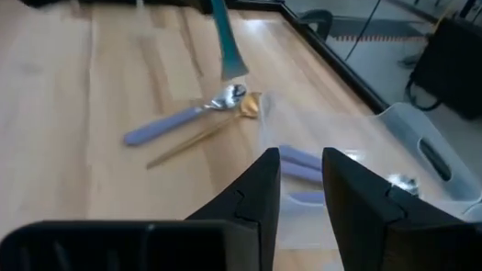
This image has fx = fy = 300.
**Question:** If the photo were rotated 180 degrees, would the lavender handle near (294, 156) be to the left or right of the pale blue handle near (143, 134)?
**Answer:** left

**Question:** If paper is unrolled rightward across the image from beyond both, which of the pale blue handle near (143, 134) or the lavender handle near (294, 156) vanishes under it second?
**Answer:** the lavender handle

**Question:** Looking from the bottom of the picture upward, is the gold spoon near (249, 105) seen earlier than the lavender handle near (294, 156)?
**Answer:** no

